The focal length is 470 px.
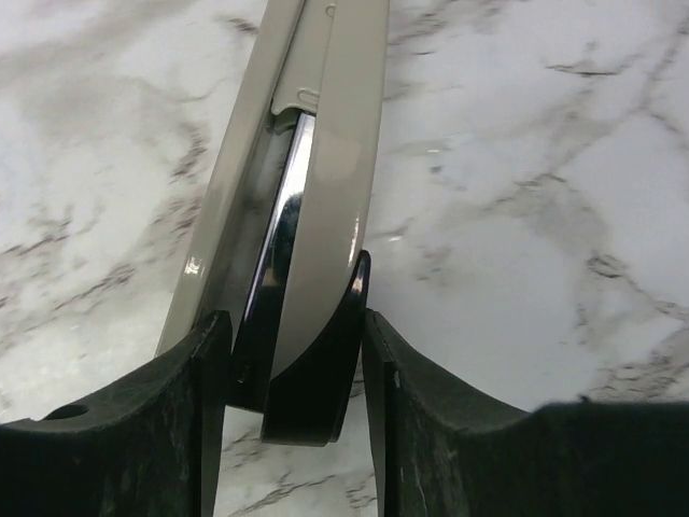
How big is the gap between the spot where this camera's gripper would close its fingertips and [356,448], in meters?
0.056

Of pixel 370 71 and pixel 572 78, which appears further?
pixel 572 78

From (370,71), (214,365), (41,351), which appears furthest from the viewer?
(41,351)

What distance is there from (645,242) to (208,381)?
158mm

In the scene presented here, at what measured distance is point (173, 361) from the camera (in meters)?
0.097

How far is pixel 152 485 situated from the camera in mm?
69

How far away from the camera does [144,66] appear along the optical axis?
0.531 feet

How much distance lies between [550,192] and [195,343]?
0.132 m

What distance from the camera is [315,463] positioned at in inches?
6.59

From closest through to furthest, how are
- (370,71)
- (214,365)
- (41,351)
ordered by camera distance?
(214,365)
(370,71)
(41,351)

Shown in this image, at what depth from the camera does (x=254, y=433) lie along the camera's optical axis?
166 mm

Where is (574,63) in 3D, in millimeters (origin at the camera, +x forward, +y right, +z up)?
(170, 81, 69)

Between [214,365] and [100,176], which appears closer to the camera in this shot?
[214,365]

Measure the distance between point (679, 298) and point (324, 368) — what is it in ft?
0.436

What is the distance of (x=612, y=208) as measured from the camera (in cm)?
17.1

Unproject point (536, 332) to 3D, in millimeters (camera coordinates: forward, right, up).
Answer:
(171, 68, -26)

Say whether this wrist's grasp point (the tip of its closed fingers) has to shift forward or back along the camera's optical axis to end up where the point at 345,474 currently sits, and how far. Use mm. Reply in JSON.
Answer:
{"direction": "forward", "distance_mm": 19}

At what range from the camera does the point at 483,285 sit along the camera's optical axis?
0.169m

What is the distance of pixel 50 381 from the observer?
0.531 ft

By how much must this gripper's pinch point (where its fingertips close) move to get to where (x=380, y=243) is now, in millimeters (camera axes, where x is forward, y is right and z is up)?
(19, 27, 25)

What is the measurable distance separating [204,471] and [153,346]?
0.246 feet

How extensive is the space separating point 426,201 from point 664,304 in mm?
93

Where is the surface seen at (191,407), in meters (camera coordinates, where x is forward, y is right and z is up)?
(0.091, -0.031, -0.030)

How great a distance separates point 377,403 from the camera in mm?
104

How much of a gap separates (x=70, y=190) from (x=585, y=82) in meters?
0.188

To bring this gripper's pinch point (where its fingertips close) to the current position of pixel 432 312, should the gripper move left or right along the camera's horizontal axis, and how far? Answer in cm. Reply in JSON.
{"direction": "right", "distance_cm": 4.5}
